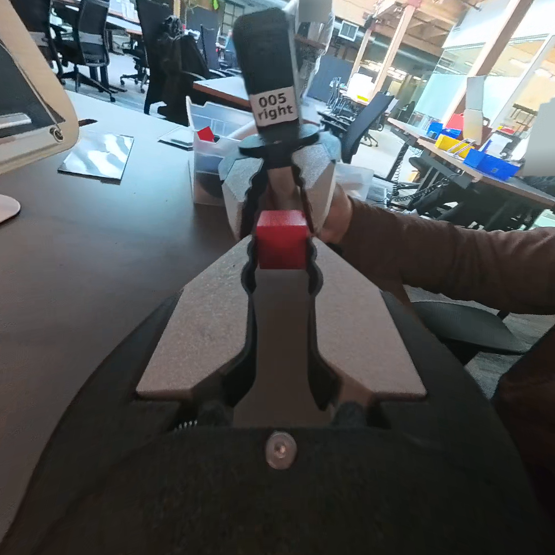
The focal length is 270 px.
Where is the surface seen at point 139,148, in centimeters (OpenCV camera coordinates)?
(-25.5, -24.0, 48.7)

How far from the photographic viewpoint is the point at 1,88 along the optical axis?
0.689 ft

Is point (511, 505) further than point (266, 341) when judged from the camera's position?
No

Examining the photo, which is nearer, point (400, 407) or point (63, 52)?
point (400, 407)

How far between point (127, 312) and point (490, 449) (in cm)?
24.1

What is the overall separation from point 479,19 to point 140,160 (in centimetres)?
713.0

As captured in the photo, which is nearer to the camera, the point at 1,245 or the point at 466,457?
the point at 466,457

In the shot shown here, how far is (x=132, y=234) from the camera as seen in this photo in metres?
0.304

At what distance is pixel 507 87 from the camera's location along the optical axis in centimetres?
427.6

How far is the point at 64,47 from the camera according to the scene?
8.748 ft

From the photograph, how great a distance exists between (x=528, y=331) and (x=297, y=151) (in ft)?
7.845

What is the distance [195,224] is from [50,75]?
0.199m

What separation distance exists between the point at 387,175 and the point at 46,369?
4635mm

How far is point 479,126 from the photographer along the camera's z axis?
1.931m

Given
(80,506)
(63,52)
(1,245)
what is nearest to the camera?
(80,506)

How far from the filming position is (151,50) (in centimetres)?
162.6

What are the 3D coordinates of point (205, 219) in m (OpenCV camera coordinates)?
(-0.098, -0.081, 0.366)

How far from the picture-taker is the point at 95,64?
9.509 feet

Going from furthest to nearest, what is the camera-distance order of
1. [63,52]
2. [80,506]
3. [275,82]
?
[63,52] > [275,82] > [80,506]

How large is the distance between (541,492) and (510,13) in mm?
4843

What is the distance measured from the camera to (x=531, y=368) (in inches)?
13.17

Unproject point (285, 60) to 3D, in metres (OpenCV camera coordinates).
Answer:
(0.006, -0.173, 0.204)

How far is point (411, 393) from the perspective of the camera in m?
0.064
